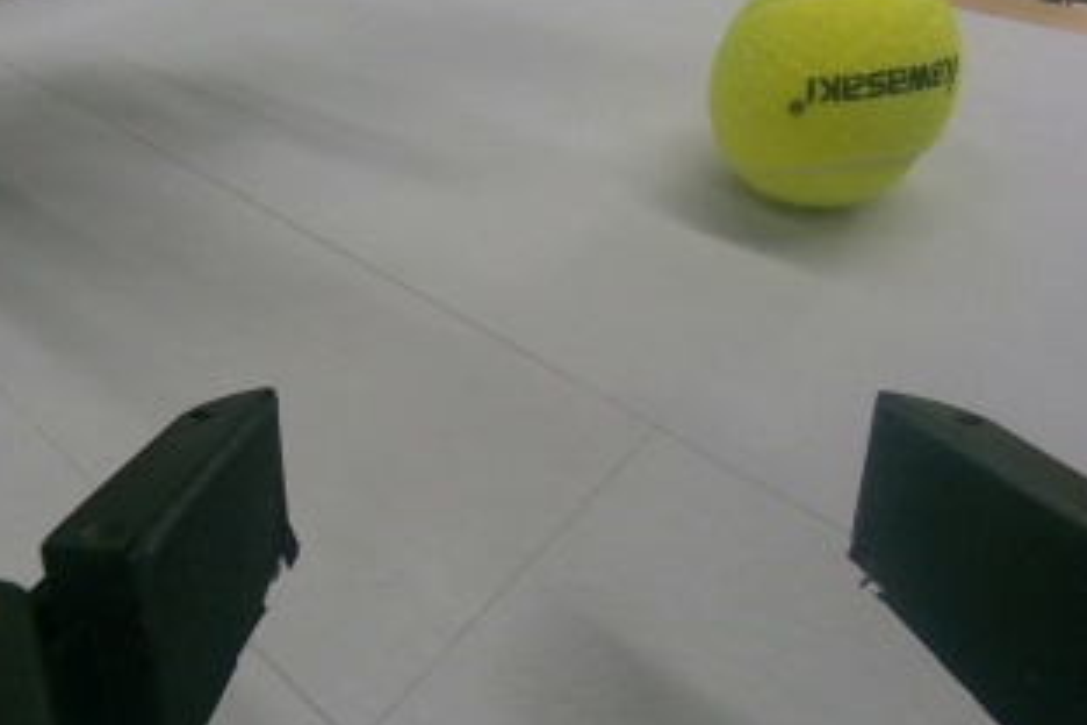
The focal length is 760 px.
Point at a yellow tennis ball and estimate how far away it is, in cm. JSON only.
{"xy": [837, 71], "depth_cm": 19.0}
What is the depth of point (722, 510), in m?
0.159
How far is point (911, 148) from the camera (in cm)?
20.2
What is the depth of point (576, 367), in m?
0.189
